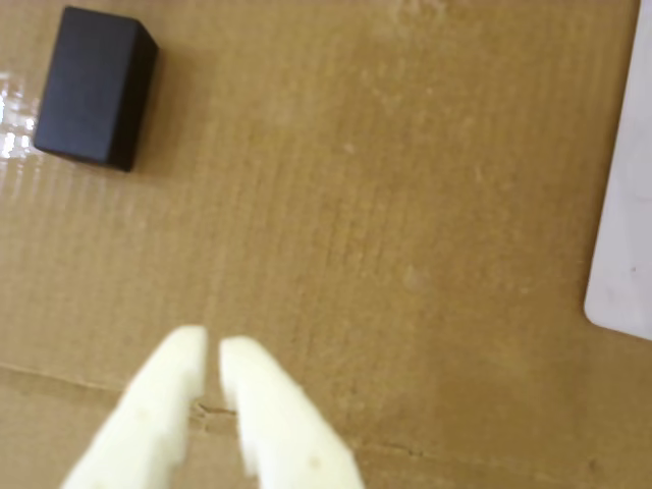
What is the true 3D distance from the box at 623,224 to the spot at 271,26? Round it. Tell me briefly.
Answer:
~11cm
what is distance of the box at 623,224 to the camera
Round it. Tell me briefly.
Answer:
The box at 623,224 sits about 24cm away.
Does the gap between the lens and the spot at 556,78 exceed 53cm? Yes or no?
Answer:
No
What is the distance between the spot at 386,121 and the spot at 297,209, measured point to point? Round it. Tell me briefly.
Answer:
About 4cm apart.
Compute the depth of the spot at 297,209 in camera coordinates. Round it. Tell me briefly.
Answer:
24cm or so.
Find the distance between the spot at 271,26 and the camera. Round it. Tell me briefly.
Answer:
25cm.
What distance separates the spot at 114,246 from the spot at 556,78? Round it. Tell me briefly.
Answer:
I get 13cm.
